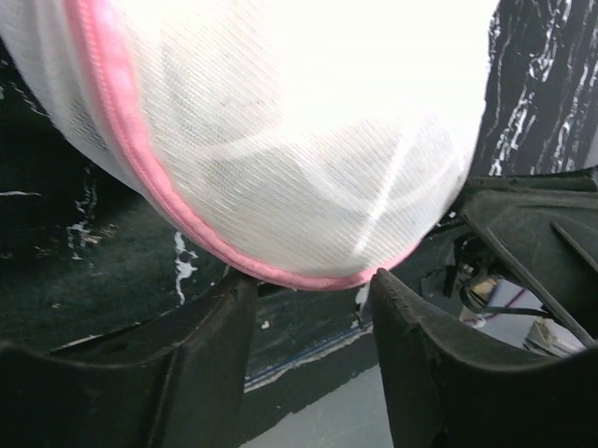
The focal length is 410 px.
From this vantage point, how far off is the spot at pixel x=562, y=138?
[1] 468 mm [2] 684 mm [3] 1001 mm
[1] 468 mm
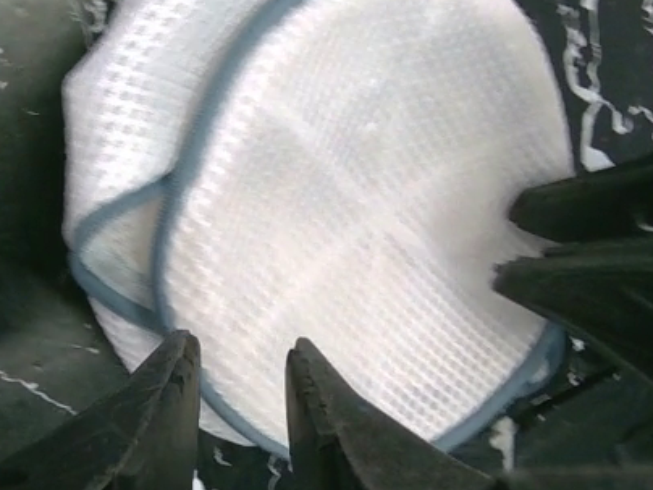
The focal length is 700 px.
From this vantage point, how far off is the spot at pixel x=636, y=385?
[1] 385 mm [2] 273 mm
[1] 385 mm
